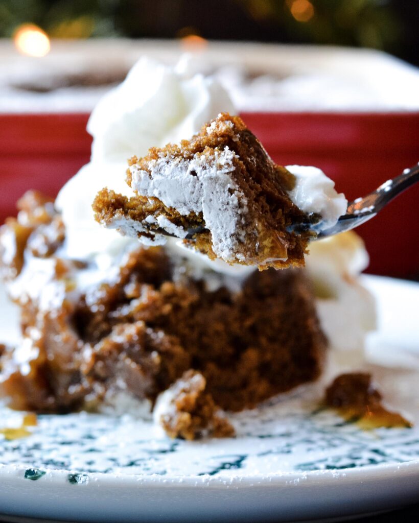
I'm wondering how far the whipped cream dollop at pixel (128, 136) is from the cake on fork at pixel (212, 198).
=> My estimate is 6.0 centimeters.
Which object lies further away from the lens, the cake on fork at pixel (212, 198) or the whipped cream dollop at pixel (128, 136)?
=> That's the whipped cream dollop.
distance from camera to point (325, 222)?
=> Somewhere near 22.3 centimeters.
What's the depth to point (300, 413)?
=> 26.3 centimeters or so.
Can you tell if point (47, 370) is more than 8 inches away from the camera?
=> Yep.
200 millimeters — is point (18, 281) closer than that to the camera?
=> Nope.
